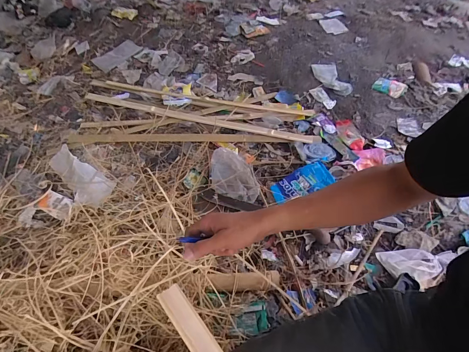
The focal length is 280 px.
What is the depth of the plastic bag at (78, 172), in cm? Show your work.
Edges: (51, 158), (105, 200)
Physical size ≈ 21.9 cm
Size in pixels = √((105 − 51)² + (200 − 158)²) = 68 px
Depth = focal length × physical size / size in pixels = 280 × 21.9 / 68 = 90.2 cm
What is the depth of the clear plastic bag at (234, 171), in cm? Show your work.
Edges: (234, 150), (234, 199)
Physical size ≈ 15.4 cm
Size in pixels = 199 − 150 = 49 px
Depth = focal length × physical size / size in pixels = 280 × 15.4 / 49 = 88.0 cm
